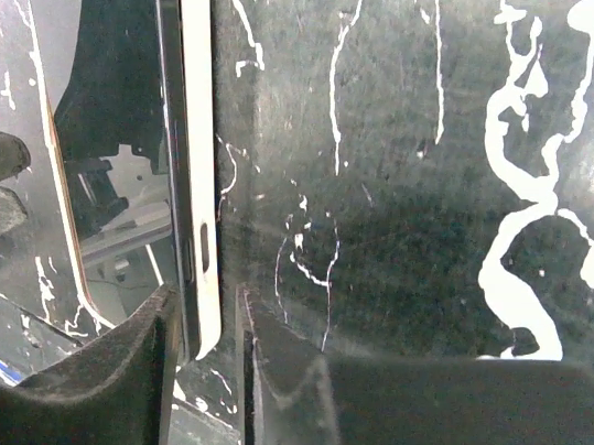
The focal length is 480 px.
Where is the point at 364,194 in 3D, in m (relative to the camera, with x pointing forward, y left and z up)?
(0.145, -0.019, 0.008)

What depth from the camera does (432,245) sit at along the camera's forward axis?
0.462 ft

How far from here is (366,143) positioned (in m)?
0.14

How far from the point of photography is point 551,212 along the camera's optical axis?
12.5 centimetres

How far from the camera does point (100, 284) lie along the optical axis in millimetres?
200

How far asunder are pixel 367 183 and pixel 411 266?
2.8cm

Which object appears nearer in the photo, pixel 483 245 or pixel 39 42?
pixel 483 245

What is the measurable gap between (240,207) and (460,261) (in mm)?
72

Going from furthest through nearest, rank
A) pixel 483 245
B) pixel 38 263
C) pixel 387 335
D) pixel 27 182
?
pixel 38 263
pixel 27 182
pixel 387 335
pixel 483 245

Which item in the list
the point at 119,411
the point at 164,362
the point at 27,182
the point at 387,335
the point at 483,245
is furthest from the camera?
the point at 27,182

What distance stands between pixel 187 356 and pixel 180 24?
0.403ft

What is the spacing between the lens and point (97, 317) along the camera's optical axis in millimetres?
214

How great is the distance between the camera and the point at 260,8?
13.9cm

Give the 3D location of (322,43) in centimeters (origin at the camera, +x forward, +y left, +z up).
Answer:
(13.5, -0.7, 4.9)

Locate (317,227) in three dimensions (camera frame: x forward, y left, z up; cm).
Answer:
(15.5, -0.6, -0.2)

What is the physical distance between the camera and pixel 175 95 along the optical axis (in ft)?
0.48

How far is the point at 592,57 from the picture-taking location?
11.1 centimetres

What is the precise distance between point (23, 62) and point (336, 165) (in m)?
0.15

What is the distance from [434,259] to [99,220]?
0.12 meters

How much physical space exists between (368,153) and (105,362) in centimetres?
9.2

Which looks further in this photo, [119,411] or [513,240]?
[513,240]

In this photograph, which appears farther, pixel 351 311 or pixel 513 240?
pixel 351 311

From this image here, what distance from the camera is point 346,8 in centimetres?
12.9
